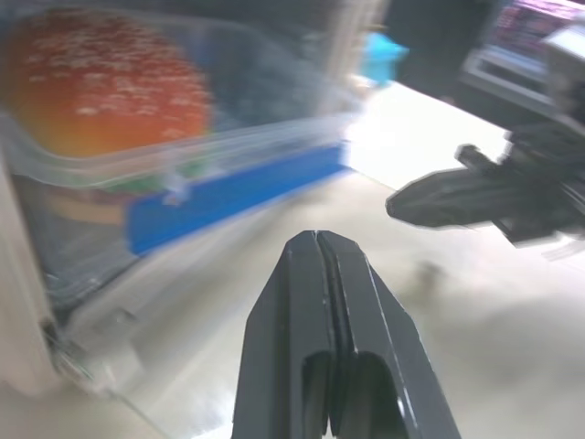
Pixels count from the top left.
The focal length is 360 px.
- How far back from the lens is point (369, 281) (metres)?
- The camera is 0.073 metres from point (369, 281).
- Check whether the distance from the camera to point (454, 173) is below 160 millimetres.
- No.
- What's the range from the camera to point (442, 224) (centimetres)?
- Roughly 23.5 centimetres.
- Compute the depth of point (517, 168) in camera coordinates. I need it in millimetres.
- Maybe 200 millimetres.
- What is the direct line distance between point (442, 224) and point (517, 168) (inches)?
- Roughly 2.2 inches.
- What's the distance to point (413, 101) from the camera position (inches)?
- It's roughly 21.1 inches from the lens.
